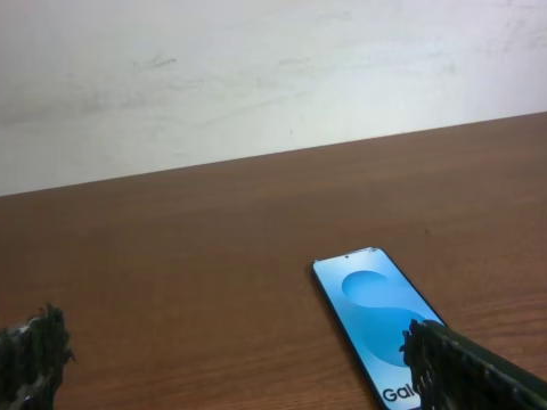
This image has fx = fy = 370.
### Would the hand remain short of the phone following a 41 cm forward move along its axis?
no

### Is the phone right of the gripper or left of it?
right

